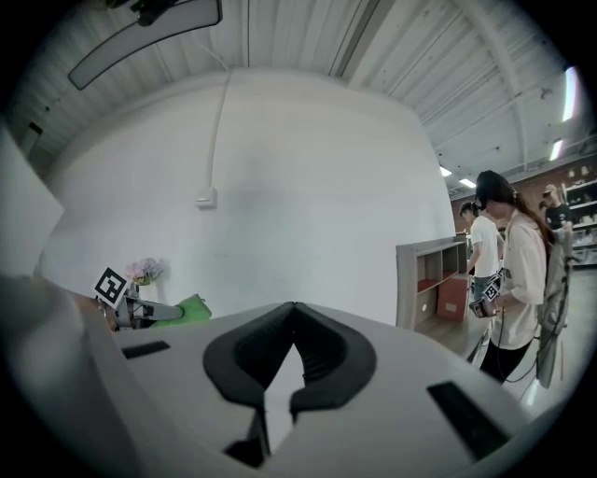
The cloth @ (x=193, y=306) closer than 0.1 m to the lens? No.
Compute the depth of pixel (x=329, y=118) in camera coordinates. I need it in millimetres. ~761 mm.
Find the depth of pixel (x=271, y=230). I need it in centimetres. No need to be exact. ~63 cm.
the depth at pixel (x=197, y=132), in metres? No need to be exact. ~0.60 m.
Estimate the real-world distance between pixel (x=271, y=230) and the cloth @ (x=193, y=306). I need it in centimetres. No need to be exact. ~43 cm.
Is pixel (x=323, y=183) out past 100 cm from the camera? No.
